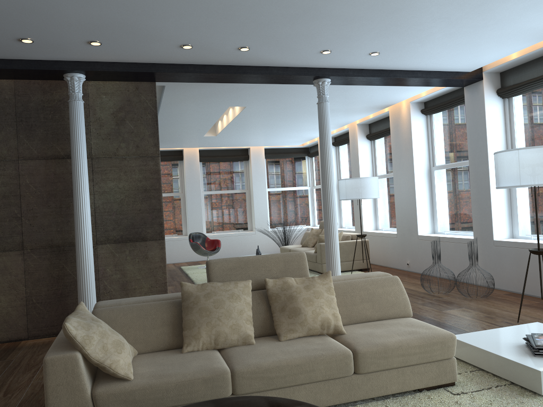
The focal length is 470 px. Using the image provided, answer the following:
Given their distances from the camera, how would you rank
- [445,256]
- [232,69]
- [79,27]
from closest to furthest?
[79,27] → [232,69] → [445,256]

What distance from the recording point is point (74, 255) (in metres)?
5.37

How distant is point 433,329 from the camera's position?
10.8ft

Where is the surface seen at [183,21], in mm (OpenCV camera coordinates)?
(-778, -1611, 4171)

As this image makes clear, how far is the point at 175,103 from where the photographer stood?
7.25 meters

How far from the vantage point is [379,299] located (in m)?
3.66

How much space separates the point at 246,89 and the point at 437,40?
8.81ft

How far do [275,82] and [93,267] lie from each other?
3129 millimetres

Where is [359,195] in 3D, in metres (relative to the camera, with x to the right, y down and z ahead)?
(1.49, -0.14, 7.96)

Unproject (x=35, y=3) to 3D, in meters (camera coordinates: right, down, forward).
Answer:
(-1.83, -1.55, 3.65)

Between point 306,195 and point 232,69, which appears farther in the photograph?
point 306,195

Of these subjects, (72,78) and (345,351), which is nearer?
(345,351)

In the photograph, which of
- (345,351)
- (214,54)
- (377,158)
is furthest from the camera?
(377,158)

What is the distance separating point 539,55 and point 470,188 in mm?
2220

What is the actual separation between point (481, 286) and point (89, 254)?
490 centimetres

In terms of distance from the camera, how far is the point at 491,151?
6498mm

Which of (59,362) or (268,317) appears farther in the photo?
(268,317)

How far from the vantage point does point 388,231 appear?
9.67 meters

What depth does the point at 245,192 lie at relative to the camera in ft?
43.5

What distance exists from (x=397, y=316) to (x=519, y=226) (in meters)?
3.74

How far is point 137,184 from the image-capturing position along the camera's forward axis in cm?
558

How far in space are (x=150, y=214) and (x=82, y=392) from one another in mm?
3245

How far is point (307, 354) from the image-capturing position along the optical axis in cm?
293
